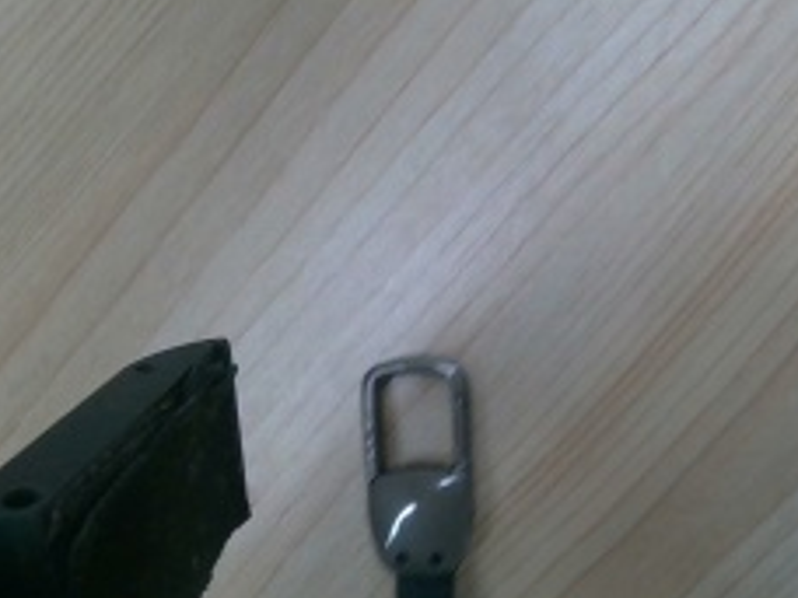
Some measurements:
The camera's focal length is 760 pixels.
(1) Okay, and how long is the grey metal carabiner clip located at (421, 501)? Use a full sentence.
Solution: The span of the grey metal carabiner clip located at (421, 501) along its longest direction is 1.7 in.
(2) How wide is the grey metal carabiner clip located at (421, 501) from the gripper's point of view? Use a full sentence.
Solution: The true width of the grey metal carabiner clip located at (421, 501) is 0.8 in.
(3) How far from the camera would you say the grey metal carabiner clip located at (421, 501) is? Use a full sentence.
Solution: The grey metal carabiner clip located at (421, 501) lies at roughly 5.9 in from the camera.
